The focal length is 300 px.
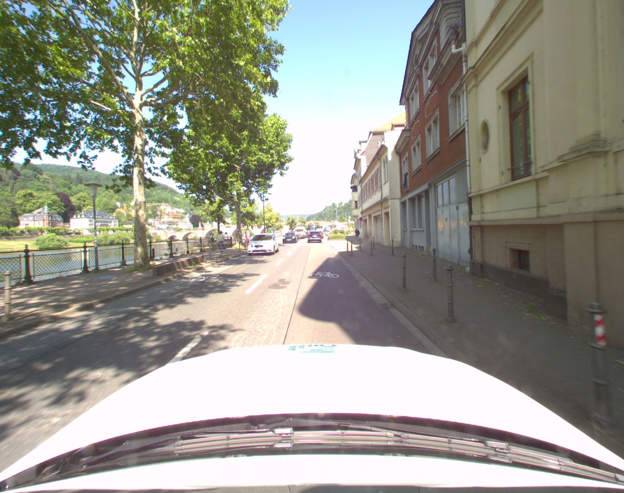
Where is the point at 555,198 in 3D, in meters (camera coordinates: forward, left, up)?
(4.57, -3.71, 0.73)

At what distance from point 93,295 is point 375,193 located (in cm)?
2543

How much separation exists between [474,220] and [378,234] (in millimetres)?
22699

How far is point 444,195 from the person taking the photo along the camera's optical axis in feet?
41.6

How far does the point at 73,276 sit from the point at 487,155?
14948 millimetres

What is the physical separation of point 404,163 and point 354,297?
1696 centimetres

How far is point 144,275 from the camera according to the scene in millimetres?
10738

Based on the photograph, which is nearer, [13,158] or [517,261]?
[517,261]

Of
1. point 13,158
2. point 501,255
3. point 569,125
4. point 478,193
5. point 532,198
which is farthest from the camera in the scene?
point 13,158

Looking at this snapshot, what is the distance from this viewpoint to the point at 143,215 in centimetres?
1253

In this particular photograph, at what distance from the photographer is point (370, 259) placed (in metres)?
14.2

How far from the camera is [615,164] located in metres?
3.52

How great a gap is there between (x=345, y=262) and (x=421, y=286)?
6.85 metres

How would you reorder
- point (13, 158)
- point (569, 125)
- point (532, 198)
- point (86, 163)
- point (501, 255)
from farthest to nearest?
point (86, 163), point (13, 158), point (501, 255), point (532, 198), point (569, 125)

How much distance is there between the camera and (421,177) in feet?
52.3

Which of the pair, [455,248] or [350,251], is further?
[350,251]

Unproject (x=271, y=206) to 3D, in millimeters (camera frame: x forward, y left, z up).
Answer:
(63250, 8620, 8398)

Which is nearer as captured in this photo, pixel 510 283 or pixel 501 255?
pixel 510 283

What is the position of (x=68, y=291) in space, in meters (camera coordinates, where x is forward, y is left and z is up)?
(8.38, 6.82, -1.22)

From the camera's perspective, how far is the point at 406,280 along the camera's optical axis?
8.39 m

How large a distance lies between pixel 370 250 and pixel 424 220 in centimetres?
460

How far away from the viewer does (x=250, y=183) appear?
27.2 meters

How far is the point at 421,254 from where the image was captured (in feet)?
48.4
